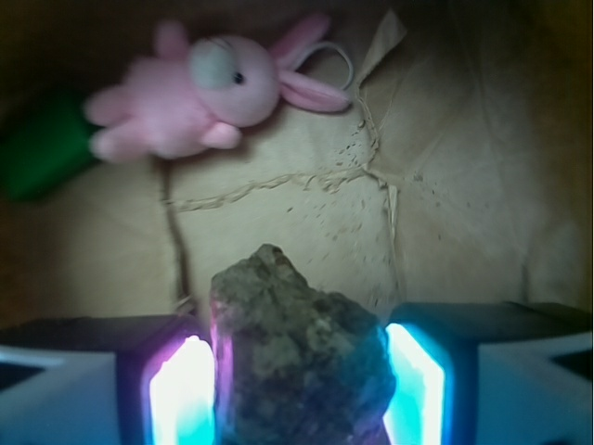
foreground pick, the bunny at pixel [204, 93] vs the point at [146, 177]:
bunny at pixel [204, 93]
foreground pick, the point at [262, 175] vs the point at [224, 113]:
point at [224, 113]
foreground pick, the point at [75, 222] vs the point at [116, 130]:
point at [116, 130]
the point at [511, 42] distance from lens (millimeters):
118
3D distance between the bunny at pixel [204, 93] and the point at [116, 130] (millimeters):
39
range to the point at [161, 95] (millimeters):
122
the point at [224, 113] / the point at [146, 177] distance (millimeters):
60
